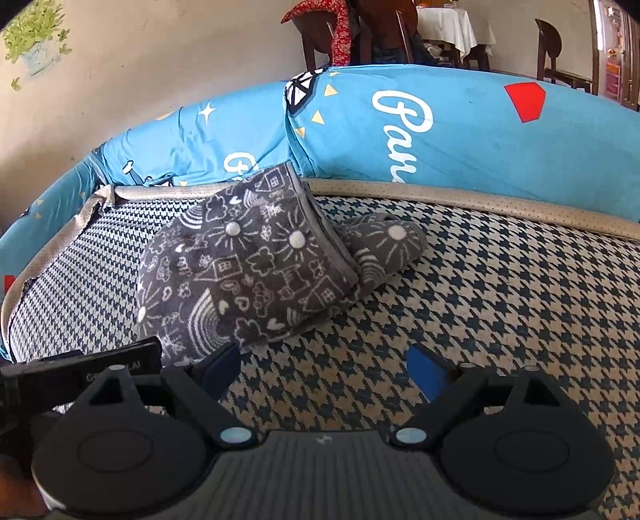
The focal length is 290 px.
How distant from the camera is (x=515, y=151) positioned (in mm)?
306

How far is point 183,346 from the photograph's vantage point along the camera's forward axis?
0.245 meters

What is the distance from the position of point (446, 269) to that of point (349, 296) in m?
0.108

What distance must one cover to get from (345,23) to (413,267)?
1.409m

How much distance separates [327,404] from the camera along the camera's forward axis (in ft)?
0.778

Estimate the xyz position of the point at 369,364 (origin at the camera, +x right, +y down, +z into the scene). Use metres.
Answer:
(0.041, 0.075, 0.253)

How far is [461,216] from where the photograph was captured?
0.341m

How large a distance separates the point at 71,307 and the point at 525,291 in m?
0.700

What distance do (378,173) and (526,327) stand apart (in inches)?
11.45

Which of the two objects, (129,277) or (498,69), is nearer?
(129,277)

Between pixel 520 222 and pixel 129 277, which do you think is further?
pixel 129 277

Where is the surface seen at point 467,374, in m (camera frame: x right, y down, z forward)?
(0.044, 0.029, 0.081)

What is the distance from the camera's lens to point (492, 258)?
287 mm

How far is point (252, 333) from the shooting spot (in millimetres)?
255

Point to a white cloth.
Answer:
(452, 24)

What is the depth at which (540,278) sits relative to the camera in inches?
10.00

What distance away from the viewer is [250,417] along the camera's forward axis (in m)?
0.239

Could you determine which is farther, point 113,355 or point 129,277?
point 129,277
